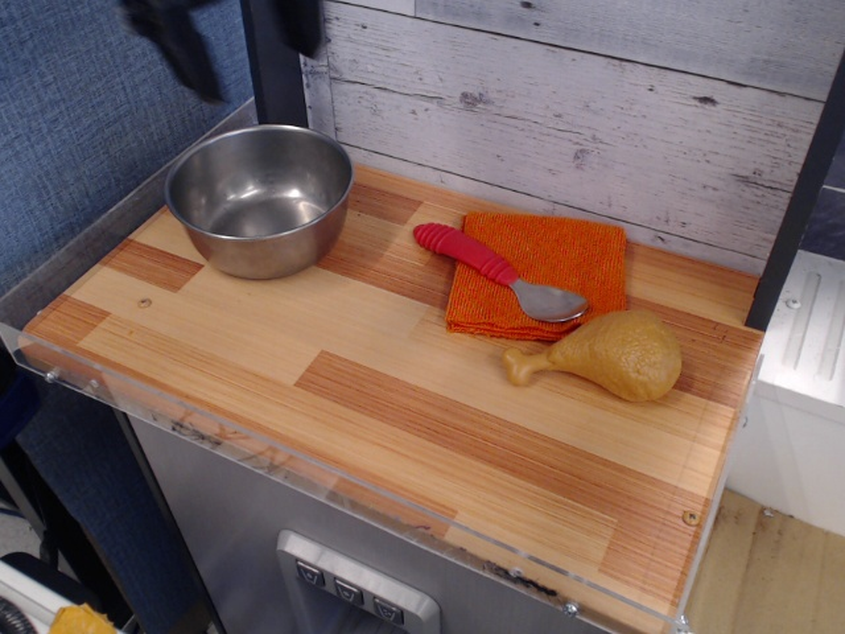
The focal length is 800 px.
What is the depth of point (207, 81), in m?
0.35
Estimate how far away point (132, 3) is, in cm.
32.6
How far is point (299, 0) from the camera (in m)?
0.38
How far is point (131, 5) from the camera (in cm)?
32.8
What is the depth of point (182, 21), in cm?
33.0
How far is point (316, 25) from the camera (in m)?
0.38
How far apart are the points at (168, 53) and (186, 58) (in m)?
0.02
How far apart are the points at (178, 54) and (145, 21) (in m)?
0.02
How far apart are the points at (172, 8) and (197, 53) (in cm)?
2.2
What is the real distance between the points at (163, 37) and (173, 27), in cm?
1.0
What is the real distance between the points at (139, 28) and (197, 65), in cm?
2.7
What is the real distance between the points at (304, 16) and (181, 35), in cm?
6.9
